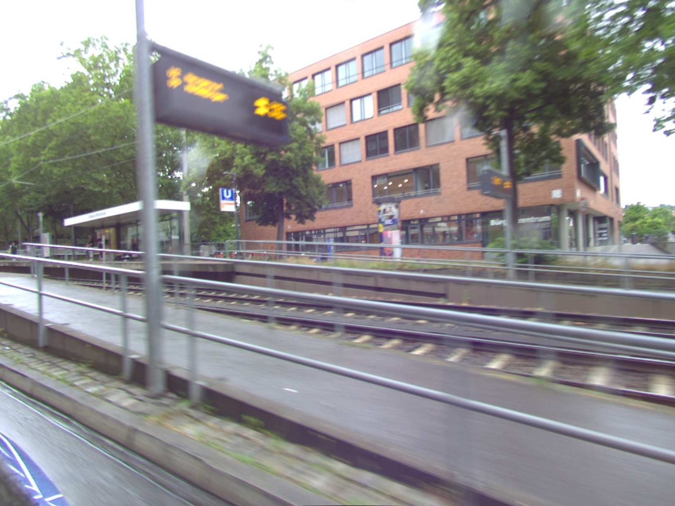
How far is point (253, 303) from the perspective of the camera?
497 inches

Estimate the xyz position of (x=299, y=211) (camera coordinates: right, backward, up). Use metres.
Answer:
(-2.44, -27.57, 2.66)

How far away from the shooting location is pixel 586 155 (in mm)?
29575

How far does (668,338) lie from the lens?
21.5 feet

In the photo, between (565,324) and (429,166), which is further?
(429,166)

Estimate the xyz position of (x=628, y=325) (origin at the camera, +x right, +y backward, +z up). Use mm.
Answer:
(5707, -8032, -1381)

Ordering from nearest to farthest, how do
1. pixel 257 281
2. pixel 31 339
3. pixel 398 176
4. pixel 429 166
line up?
pixel 31 339, pixel 257 281, pixel 429 166, pixel 398 176

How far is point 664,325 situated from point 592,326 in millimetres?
1792

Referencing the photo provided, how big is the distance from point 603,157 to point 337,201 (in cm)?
2505

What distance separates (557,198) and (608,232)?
1777 centimetres

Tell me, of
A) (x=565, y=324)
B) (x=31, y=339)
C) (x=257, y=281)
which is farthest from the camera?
(x=257, y=281)

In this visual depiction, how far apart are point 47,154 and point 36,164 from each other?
405cm

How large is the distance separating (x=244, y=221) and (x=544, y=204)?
28834mm

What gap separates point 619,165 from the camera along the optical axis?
50643 mm

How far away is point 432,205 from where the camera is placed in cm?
3042

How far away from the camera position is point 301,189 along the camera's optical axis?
87.0 ft

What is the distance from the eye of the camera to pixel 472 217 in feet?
94.4

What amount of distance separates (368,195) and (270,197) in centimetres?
970

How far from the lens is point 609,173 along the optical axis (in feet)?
132

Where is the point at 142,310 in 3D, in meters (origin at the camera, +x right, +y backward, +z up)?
(-3.25, -7.17, -0.94)

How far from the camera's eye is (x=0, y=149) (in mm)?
37614

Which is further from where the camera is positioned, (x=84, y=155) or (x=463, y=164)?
(x=84, y=155)

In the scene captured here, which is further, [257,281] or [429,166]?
[429,166]
